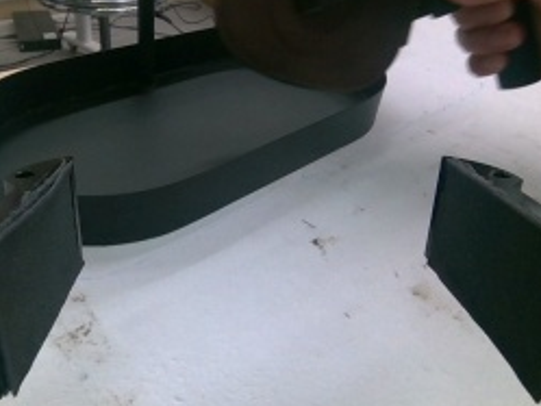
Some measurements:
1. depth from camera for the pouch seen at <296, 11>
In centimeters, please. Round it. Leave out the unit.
25
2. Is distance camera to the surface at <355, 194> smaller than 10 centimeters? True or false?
false
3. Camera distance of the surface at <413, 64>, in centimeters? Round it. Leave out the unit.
47
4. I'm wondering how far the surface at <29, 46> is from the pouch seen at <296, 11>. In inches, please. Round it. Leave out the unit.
79
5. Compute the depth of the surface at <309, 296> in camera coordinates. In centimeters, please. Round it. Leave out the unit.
21
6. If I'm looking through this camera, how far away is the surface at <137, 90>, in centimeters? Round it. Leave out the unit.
34
